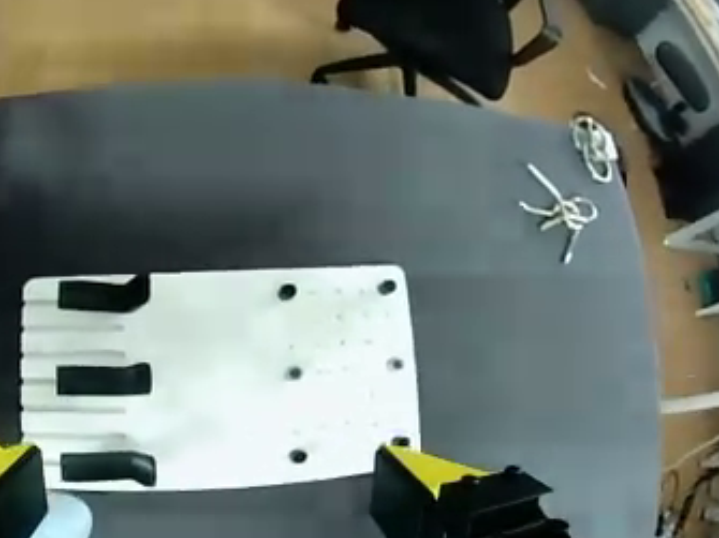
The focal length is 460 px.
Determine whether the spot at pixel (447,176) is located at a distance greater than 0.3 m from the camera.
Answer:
yep
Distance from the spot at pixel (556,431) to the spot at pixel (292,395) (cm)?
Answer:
~26.8 cm
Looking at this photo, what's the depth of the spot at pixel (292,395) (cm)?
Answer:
~31.5 cm
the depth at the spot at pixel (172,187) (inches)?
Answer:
~13.3 in
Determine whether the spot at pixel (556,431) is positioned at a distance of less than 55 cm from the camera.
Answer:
yep
